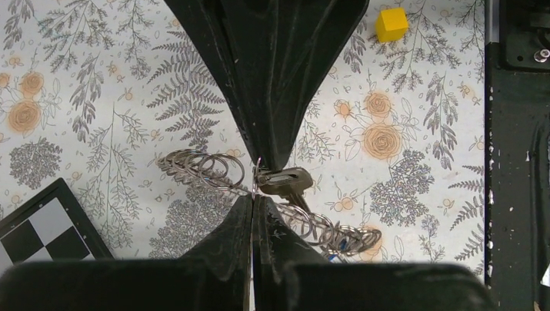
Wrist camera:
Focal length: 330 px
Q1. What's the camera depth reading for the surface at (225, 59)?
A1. 10cm

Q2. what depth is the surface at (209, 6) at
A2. 9cm

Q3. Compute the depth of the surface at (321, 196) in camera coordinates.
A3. 35cm

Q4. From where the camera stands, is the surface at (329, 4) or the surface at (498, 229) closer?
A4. The surface at (329, 4)

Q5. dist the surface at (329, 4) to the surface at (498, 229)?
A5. 33cm

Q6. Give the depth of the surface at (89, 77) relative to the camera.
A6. 38cm

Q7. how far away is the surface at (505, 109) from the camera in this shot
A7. 36cm

